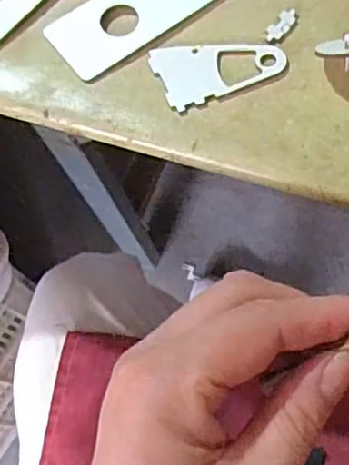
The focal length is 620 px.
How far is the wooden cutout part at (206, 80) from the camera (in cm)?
35.4
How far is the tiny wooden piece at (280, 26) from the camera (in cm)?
36.3
